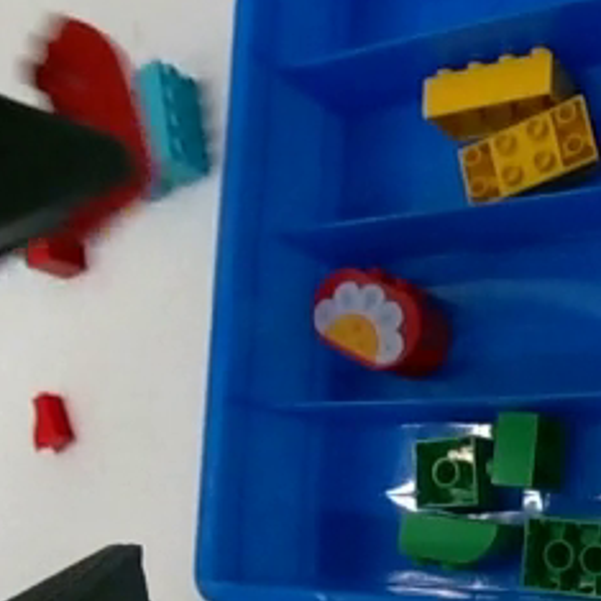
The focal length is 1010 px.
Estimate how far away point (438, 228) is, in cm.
45.0
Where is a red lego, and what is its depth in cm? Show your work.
Location: (377, 318)
Endpoints: (317, 289), (445, 353)
Apparent span = sqrt((445 - 317)**2 + (353 - 289)**2) = 143 px
Physical span ~ 6.9 cm
Distance = focal length * physical span / apparent span = 1010 * 6.9 / 143 = 48.7 cm
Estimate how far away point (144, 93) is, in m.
0.567
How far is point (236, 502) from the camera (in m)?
0.453
